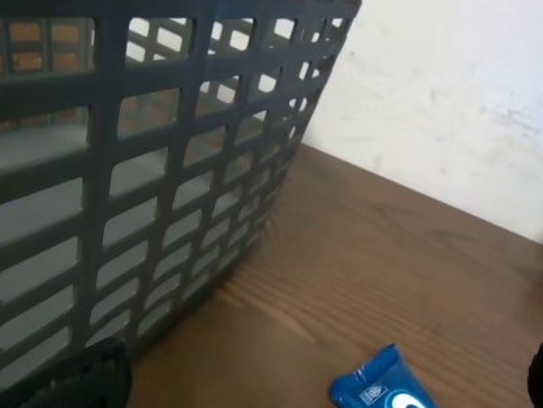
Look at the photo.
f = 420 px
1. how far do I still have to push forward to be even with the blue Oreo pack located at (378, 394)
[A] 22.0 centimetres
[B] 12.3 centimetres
[B]
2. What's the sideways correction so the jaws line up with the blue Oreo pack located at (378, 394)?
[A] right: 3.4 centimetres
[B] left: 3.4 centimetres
[A]
